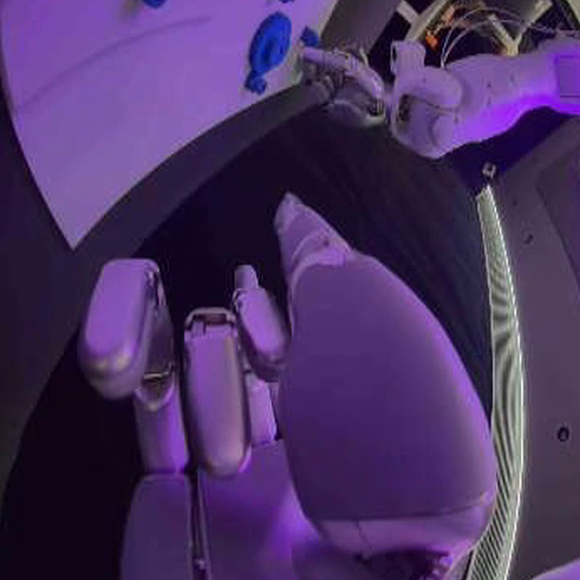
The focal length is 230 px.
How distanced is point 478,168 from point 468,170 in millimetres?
133

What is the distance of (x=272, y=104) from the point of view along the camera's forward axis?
0.344 metres

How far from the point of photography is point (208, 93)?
19.3cm

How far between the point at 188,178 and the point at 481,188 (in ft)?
10.402

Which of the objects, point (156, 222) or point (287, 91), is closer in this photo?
point (156, 222)

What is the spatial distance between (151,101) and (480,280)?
2154mm

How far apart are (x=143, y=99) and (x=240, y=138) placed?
0.729ft

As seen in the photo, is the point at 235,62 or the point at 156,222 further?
the point at 156,222

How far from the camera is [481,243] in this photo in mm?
1696

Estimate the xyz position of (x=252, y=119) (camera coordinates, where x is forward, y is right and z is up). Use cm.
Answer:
(32.6, -6.4, 21.9)

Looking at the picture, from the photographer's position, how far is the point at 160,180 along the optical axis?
0.726ft

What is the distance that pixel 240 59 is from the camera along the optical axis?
0.636 ft

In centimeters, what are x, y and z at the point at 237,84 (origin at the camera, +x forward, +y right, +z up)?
(22.1, -6.5, 19.1)

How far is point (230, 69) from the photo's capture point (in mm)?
193

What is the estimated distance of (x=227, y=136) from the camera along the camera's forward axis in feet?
0.972

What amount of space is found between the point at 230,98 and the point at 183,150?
0.239 ft

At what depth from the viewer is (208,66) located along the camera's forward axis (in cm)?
16.6

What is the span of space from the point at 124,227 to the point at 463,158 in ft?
9.963

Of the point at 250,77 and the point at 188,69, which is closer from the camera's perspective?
the point at 188,69

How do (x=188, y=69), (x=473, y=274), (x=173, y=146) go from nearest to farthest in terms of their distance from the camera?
(x=188, y=69) → (x=173, y=146) → (x=473, y=274)

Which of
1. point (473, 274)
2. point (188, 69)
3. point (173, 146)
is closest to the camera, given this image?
point (188, 69)

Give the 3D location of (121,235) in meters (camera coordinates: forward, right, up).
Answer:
(0.207, -0.183, 0.049)

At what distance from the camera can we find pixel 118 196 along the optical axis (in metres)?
0.171
